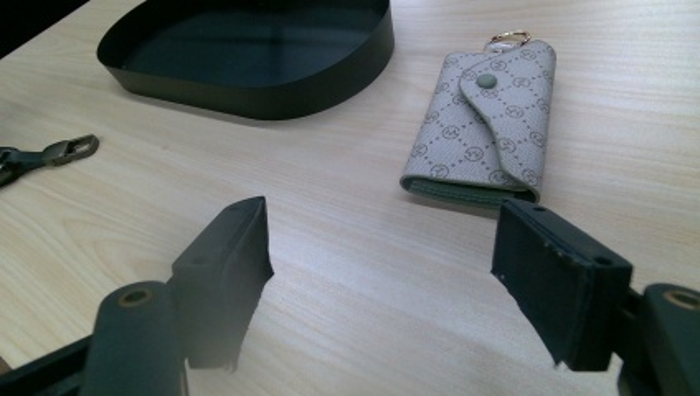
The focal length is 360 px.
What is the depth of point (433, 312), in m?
0.154
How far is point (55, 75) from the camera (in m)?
0.394
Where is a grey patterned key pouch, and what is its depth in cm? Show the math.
Pixel: (474, 165)
Edges: (430, 108), (547, 126)
Size in pixels = sqrt((547 - 430)**2 + (126 - 108)**2) = 118 px
Physical size ~ 5.9 cm
Distance from the camera = focal length * physical size / size in pixels = 360 * 5.9 / 118 = 18.0 cm
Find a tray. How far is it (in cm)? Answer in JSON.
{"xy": [263, 60], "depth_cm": 30.5}
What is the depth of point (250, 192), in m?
0.220
